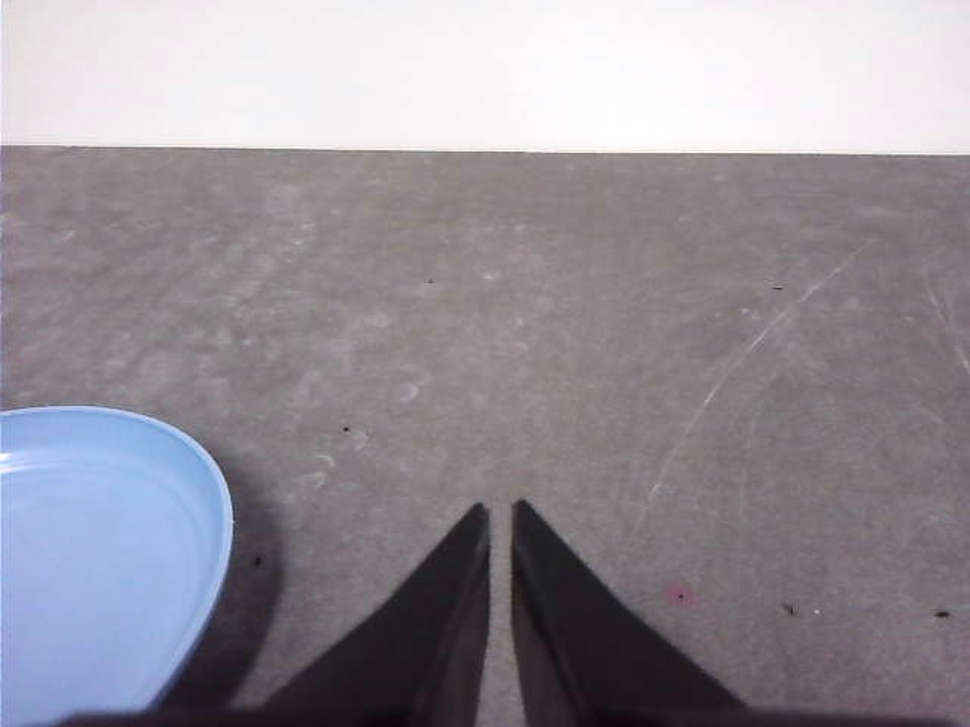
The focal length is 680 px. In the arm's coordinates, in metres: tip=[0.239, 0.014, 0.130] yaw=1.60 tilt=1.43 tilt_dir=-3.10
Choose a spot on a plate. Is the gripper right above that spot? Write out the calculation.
Plate: pixel (99, 544)
Spot straight below the gripper: below the picture
Error right in the picture ≈ -0.159 m
Error up in the picture ≈ 0.103 m
Picture right, in the arm's axes = (cos(yaw), sin(yaw)) = (cos(1.60), sin(1.60)) = (-0.029, 1.000)
Picture up, in the arm's axes = (-sin(yaw), cos(yaw)) = (-1.000, -0.029)
Move = error right * picture right + error up * picture up = -0.159 * (-0.029, 1.000) + 0.103 * (-1.000, -0.029) = (-0.098, -0.162) m
Goal = tip + move = (0.239, 0.014) + (-0.098, -0.162) = (0.141, -0.148) m
Length of the move = sqrt((-0.098)^2 + (-0.162)^2) = 0.189 m
Lined up (within 0.02 m)? 0.189 >= 0.02, so no
